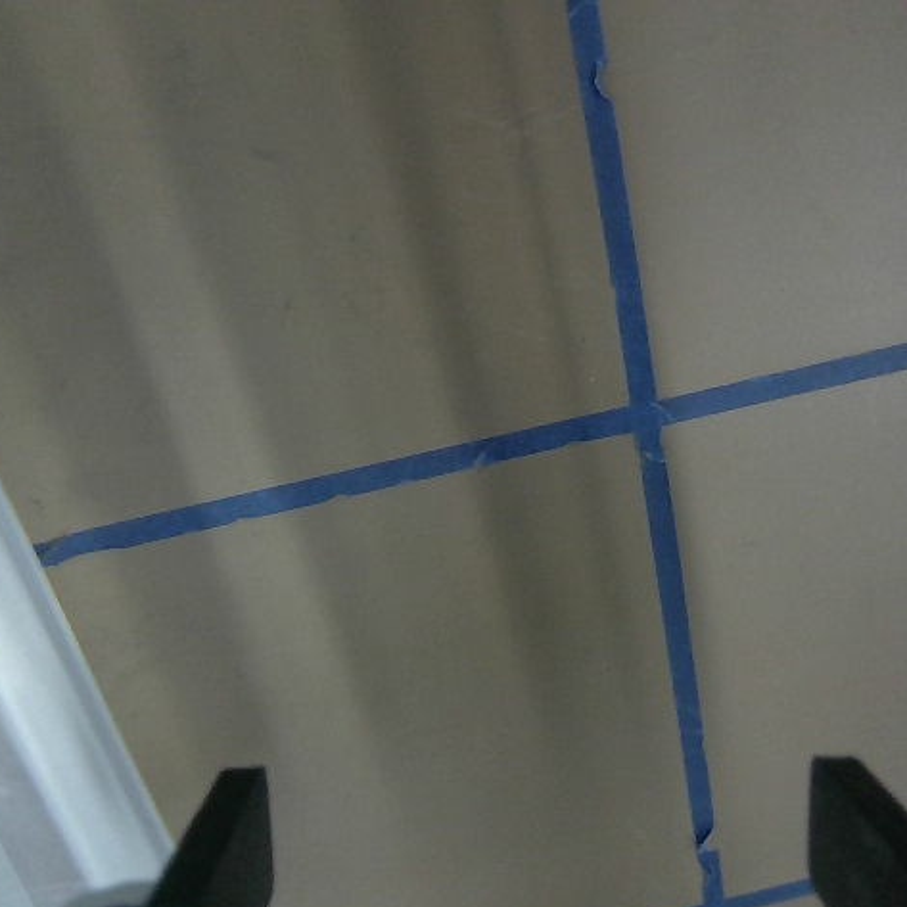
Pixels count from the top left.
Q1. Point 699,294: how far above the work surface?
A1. 0.0 centimetres

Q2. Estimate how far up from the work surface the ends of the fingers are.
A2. 17.2 centimetres

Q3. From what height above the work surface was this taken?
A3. 30.3 centimetres

